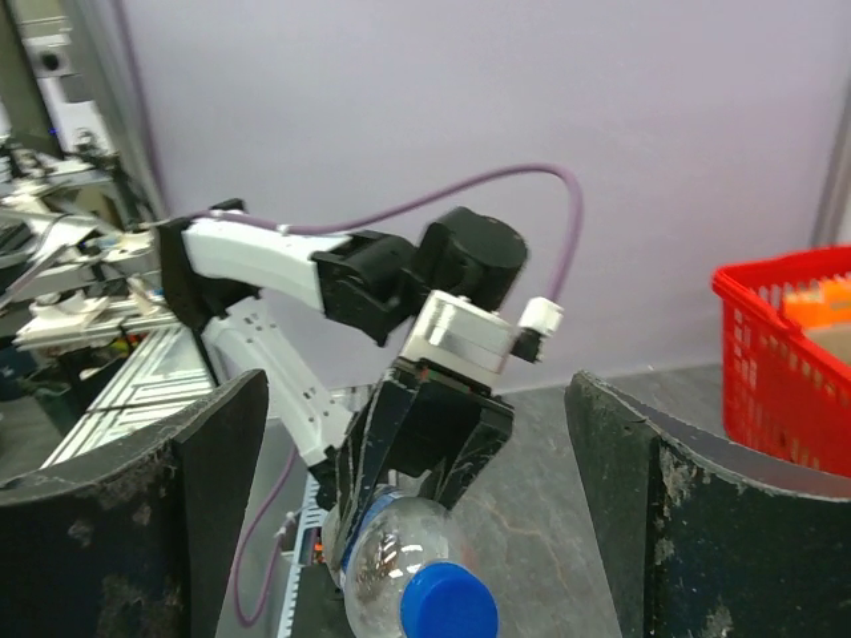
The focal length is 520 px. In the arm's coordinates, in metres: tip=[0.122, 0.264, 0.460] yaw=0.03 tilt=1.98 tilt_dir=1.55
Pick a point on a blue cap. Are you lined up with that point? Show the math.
Blue cap: at (447, 604)
Spot straight below the gripper: (441, 558)
Offset right in the image ≈ 0.001 m
Offset up in the image ≈ -0.016 m
Image right, in the arm's axes = (cos(yaw), sin(yaw)) = (cos(0.03), sin(0.03)) = (1.000, 0.030)
Image up, in the arm's axes = (-sin(yaw), cos(yaw)) = (-0.030, 1.000)
Move = offset right · image right + offset up · image up = 0.001 · (1.000, 0.030) + (-0.016) · (-0.030, 1.000) = (0.001, -0.016) m
New position = tip + move = (0.122, 0.264) + (0.001, -0.016) = (0.123, 0.248) m
Length of the move = √(0.001² + (-0.016)²) = 0.016 m
Lined up (within 0.02 m)? 0.016 < 0.02, so yes
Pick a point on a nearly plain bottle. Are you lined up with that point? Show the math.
Nearly plain bottle: at (396, 568)
Spot straight below the gripper: (441, 558)
Offset right in the image ≈ -0.020 m
Offset up in the image ≈ 0.019 m
Image right, in the arm's axes = (cos(yaw), sin(yaw)) = (cos(0.03), sin(0.03)) = (1.000, 0.030)
Image up, in the arm's axes = (-sin(yaw), cos(yaw)) = (-0.030, 1.000)
Move = offset right · image right + offset up · image up = -0.020 · (1.000, 0.030) + 0.019 · (-0.030, 1.000) = (-0.021, 0.018) m
New position = tip + move = (0.122, 0.264) + (-0.021, 0.018) = (0.101, 0.282) m
Length of the move = √((-0.021)² + 0.018²) = 0.028 m
Lined up (within 0.02 m)? 0.028 ≥ 0.02, so no
